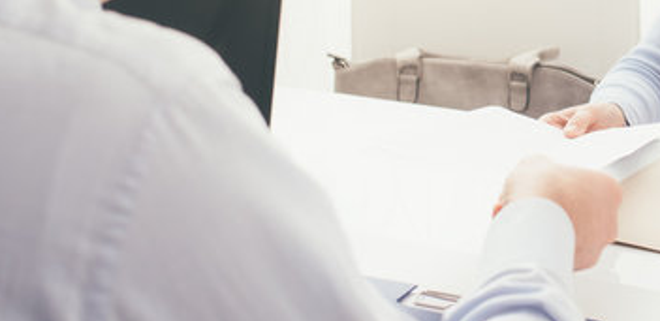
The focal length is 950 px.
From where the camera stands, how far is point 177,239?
39 cm

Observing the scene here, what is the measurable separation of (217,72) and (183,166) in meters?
0.06

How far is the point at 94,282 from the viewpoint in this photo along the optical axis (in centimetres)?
38

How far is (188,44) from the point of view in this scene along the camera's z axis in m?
0.45

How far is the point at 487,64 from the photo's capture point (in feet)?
5.04

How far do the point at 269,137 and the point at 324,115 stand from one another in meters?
1.05

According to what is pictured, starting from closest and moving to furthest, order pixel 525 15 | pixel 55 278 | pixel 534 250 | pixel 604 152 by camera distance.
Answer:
1. pixel 55 278
2. pixel 534 250
3. pixel 604 152
4. pixel 525 15

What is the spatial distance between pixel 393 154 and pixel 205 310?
87cm

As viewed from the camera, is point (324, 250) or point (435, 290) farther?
point (435, 290)

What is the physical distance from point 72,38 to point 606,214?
46cm

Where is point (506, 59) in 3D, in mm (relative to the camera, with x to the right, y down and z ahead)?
(315, -182, 1681)

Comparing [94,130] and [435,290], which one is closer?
[94,130]

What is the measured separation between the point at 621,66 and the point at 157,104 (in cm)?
119

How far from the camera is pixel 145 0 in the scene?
104cm

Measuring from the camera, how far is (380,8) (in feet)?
5.85

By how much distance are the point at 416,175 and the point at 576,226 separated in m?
0.49

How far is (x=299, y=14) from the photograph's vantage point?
293cm

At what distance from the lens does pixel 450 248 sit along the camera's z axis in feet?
3.16

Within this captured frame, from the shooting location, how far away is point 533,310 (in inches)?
21.9

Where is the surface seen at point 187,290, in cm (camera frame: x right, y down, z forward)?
(-5, 5, 39)

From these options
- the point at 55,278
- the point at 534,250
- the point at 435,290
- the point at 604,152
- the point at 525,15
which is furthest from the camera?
the point at 525,15

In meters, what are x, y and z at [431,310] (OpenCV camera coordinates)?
(0.08, 0.13, 0.79)
